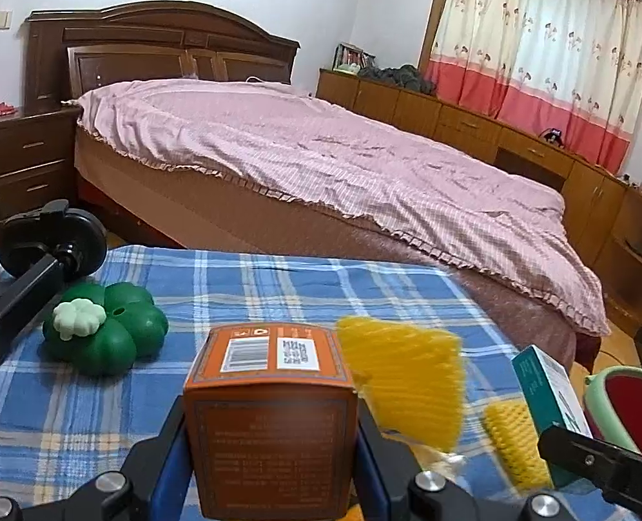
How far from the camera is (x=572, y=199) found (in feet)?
8.262

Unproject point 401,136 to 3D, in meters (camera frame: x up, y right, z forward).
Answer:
(0.696, 0.454, 2.109)

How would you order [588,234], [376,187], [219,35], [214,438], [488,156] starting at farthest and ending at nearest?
[488,156]
[588,234]
[219,35]
[376,187]
[214,438]

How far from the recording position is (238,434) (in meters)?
0.089

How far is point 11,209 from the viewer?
49.21 inches

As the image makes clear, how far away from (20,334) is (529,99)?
3531mm

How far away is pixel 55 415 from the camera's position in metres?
0.193

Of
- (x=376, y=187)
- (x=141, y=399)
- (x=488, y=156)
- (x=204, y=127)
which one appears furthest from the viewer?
(x=488, y=156)

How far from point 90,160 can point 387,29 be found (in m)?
3.086

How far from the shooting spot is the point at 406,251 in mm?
869

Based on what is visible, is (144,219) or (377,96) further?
(377,96)

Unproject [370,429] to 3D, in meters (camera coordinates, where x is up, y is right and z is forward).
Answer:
(-0.042, 0.013, 0.093)

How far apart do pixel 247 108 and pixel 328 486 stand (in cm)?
193.9

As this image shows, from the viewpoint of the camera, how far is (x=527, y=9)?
2531 millimetres

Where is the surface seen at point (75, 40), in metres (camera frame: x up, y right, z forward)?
(1.120, -1.134, 1.434)

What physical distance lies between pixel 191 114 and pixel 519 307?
4.543ft

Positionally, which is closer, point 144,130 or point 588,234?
point 144,130

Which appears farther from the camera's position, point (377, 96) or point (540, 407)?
point (377, 96)

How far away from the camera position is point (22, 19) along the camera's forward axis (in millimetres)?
1163

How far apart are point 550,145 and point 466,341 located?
9.569ft

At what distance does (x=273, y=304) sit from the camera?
1.176 ft

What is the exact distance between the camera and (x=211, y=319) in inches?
12.54

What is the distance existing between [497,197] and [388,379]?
129.9 centimetres
